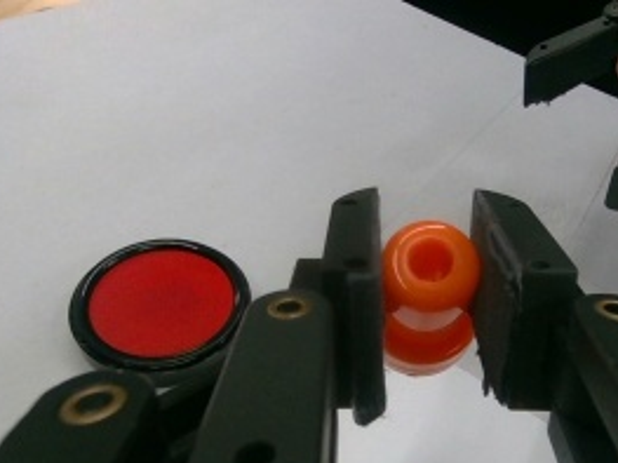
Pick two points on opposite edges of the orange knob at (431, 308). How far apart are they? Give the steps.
Physical size ≈ 3.1 cm
Edge pixels: (431, 222), (431, 372)
Apparent size = 372 − 222 = 150 px
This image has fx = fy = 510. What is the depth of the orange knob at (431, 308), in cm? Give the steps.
Depth = focal length × physical size ÷ apparent size = 510 × 3.1 ÷ 150 = 10.5 cm
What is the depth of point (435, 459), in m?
0.20
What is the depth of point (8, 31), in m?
0.33
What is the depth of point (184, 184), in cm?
26.9
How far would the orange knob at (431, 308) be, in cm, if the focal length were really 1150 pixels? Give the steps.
Depth = focal length × physical size ÷ apparent size = 1150 × 3.1 ÷ 150 = 23.8 cm
